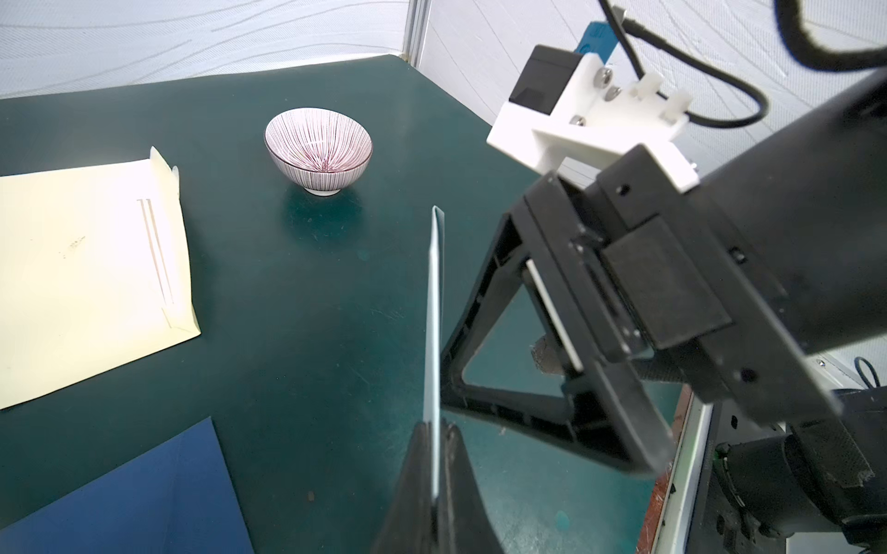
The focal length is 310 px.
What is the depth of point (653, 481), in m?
0.274
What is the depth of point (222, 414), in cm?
22.2
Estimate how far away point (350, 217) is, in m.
0.362
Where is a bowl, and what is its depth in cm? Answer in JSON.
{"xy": [318, 145], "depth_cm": 38.2}
